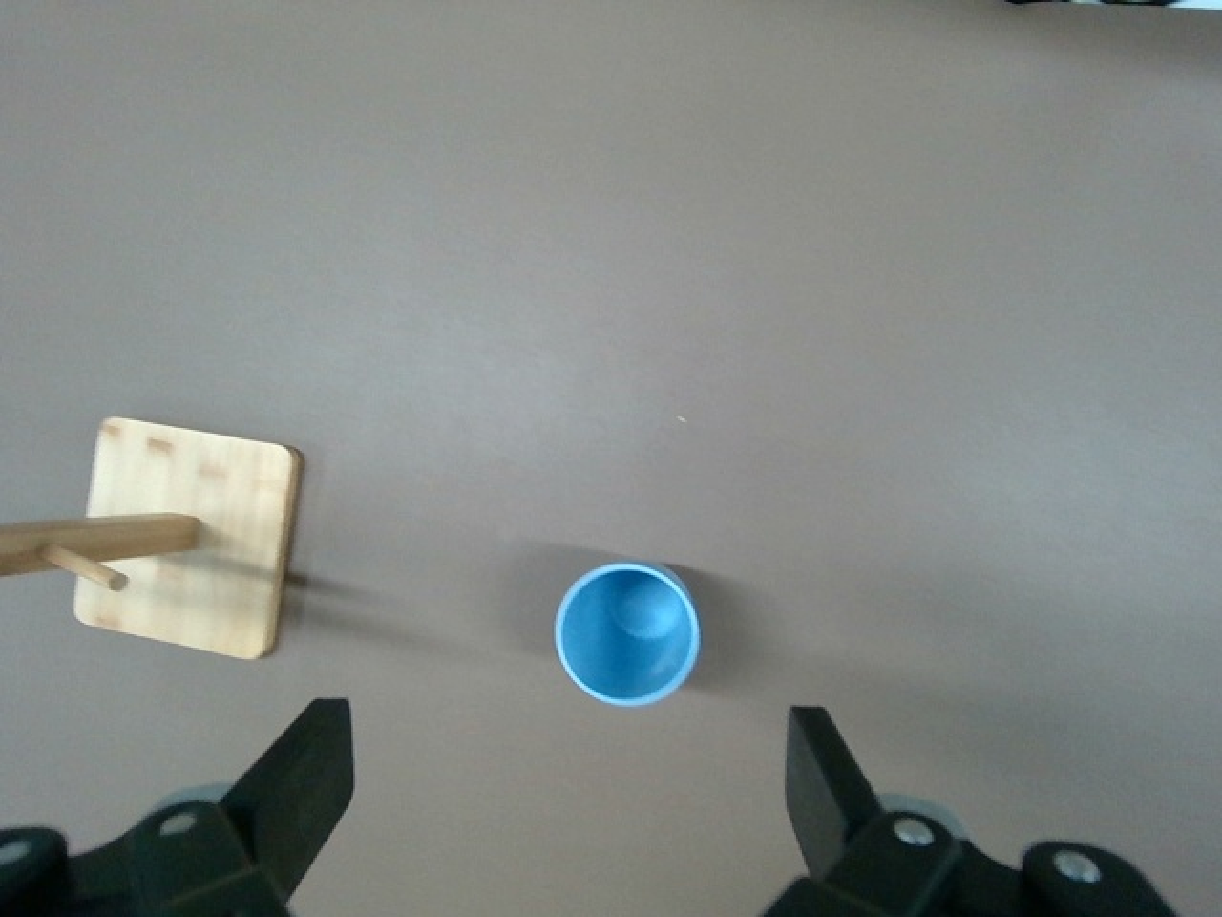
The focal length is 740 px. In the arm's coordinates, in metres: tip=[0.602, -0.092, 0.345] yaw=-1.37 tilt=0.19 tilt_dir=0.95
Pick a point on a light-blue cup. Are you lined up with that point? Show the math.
Light-blue cup: at (625, 621)
Where the gripper would land: (669, 584)
Offset right in the image ≈ -0.031 m
Offset up in the image ≈ -0.026 m
Image right, in the arm's axes = (cos(yaw), sin(yaw)) = (cos(-1.37), sin(-1.37)) = (0.199, -0.980)
Image up, in the arm's axes = (-sin(yaw), cos(yaw)) = (0.980, 0.199)
Move = offset right * image right + offset up * image up = -0.031 * (0.199, -0.980) + (-0.026) * (0.980, 0.199) = (-0.032, 0.025) m
Target = tip + move = (0.602, -0.092) + (-0.032, 0.025) = (0.570, -0.067) m
Distance to move = sqrt((-0.032)^2 + 0.025^2) = 0.041 m
Lined up (within 0.02 m)? 0.041 >= 0.02, so no
